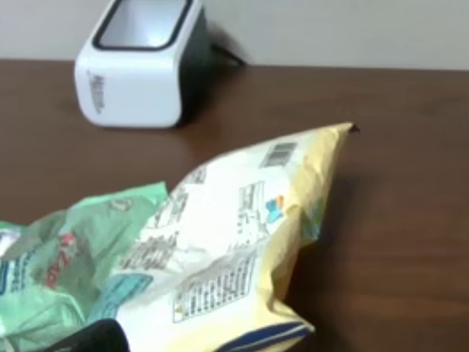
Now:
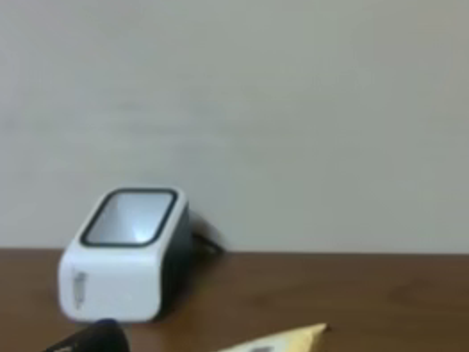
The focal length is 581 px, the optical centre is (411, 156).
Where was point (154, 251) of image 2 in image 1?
[170, 54]
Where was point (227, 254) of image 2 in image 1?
[249, 67]
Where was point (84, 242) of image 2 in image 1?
[97, 45]
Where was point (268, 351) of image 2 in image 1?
[292, 146]
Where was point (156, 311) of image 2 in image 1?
[178, 117]
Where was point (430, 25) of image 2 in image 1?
out of view
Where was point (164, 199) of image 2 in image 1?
[178, 3]
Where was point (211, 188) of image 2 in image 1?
out of view
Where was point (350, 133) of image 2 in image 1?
out of view
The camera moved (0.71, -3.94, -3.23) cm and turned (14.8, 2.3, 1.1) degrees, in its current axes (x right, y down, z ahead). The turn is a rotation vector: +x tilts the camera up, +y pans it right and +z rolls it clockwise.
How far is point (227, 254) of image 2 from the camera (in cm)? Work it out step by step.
In image 1: (249, 67)
Lens distortion: small
Without the rotation = (249, 67) rotated by (-14.8, -2.3, -1.1) degrees = (224, 221)
Disparity in y = 221 - 254 = -33 px
Pixels from centre = 221 - 156 = 65 px
Depth = (focal length * move down - pixels from centre * move ahead) / disparity = (581 * (-3.94) - 65 * (-3.23)) / (-33) = (-2289.14 - (-209.95)) / (-33) = -2079.19 / (-33) = 63.0 cm
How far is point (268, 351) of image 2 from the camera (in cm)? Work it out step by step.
In image 1: (292, 146)
Lens distortion: small
Without the rotation = (292, 146) rotated by (-14.8, -2.3, -1.1) degrees = (265, 302)
Disparity in y = 302 - 351 = -49 px
Pixels from centre = 302 - 156 = 146 px
Depth = (focal length * move down - pixels from centre * move ahead) / disparity = (581 * (-3.94) - 146 * (-3.23)) / (-49) = (-2289.14 - (-471.58)) / (-49) = -1817.56 / (-49) = 37.1 cm
